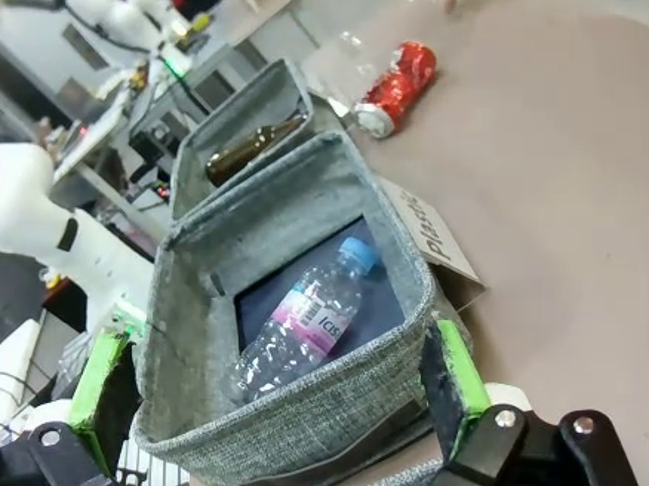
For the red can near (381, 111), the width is 1.9 in.
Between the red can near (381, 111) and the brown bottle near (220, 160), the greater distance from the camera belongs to the brown bottle.
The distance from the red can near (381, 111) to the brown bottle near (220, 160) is 10.7 in.
